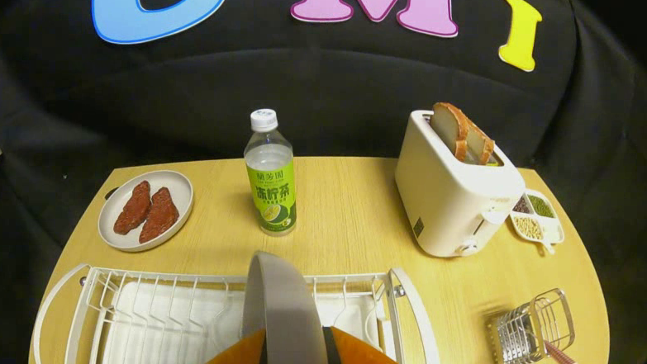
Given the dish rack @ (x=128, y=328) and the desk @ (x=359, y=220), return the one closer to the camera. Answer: The nearer one is the dish rack.
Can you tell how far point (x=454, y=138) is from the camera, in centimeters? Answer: 32.3 cm, roughly.
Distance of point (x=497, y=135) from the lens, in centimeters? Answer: I'd say 67.6 cm.
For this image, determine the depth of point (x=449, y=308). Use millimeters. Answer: 308 mm from the camera.
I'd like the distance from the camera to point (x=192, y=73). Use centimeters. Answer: 43.5 cm.
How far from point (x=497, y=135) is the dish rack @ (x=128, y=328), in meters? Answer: The distance is about 0.975 m.
